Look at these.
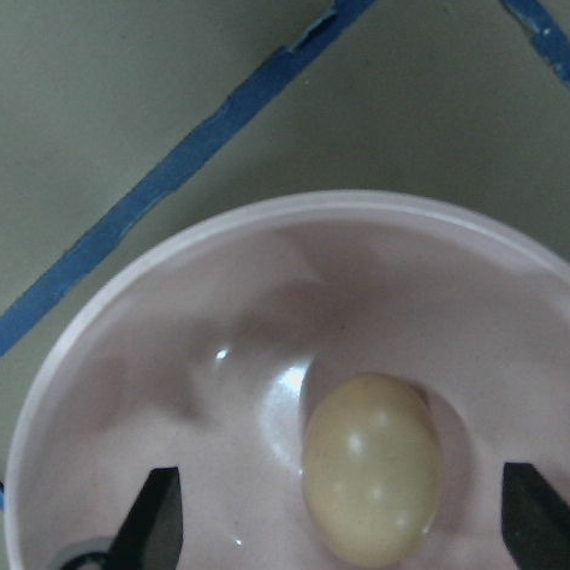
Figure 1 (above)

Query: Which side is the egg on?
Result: right
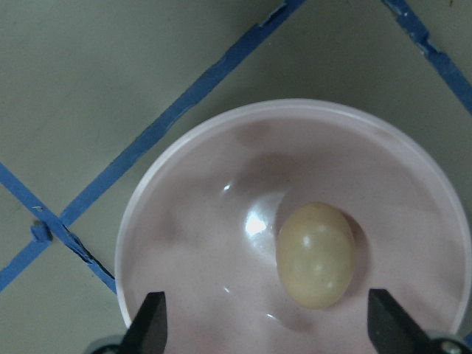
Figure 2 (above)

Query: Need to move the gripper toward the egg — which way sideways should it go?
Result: right
